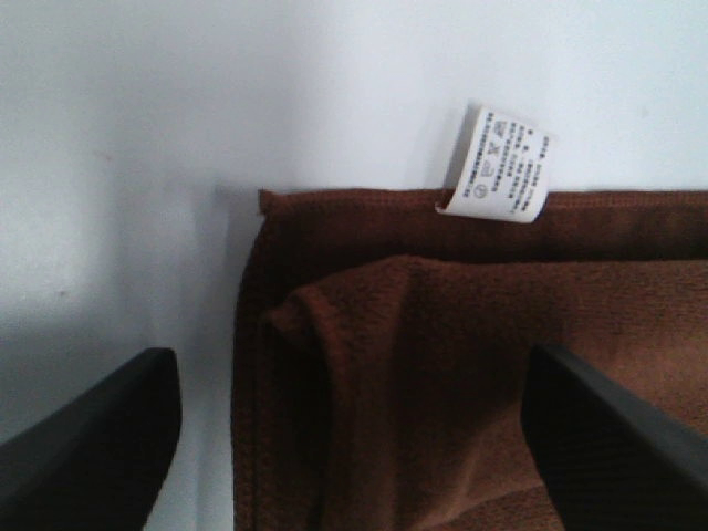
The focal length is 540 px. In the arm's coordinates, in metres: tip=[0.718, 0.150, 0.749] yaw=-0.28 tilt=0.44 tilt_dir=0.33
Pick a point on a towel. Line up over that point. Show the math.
Towel: at (465, 366)
Going straight down, the gripper lands at: (351, 384)
Error right in the image ≈ 0.026 m
Error up in the image ≈ 0.003 m
Image right, in the arm's axes = (cos(yaw), sin(yaw)) = (cos(-0.28), sin(-0.28)) = (0.961, -0.276)
Image up, in the arm's axes = (-sin(yaw), cos(yaw)) = (0.276, 0.961)
Move = error right * image right + error up * image up = 0.026 * (0.961, -0.276) + 0.003 * (0.276, 0.961) = (0.026, -0.004) m
New position = tip + move = (0.718, 0.150) + (0.026, -0.004) = (0.744, 0.146) m
Length of the move = sqrt(0.026^2 + (-0.004)^2) = 0.026 m
Lined up before the move (within 0.02 m)? 0.026 >= 0.02, so no
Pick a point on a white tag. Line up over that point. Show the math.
White tag: at (498, 166)
Going straight down, the gripper lands at: (351, 384)
Error right in the image ≈ 0.057 m
Error up in the image ≈ 0.050 m
Image right, in the arm's axes = (cos(yaw), sin(yaw)) = (cos(-0.28), sin(-0.28)) = (0.961, -0.276)
Image up, in the arm's axes = (-sin(yaw), cos(yaw)) = (0.276, 0.961)
Move = error right * image right + error up * image up = 0.057 * (0.961, -0.276) + 0.050 * (0.276, 0.961) = (0.069, 0.032) m
New position = tip + move = (0.718, 0.150) + (0.069, 0.032) = (0.787, 0.182) m
Length of the move = sqrt(0.069^2 + 0.032^2) = 0.076 m
Lined up before the move (within 0.02 m)? 0.076 >= 0.02, so no
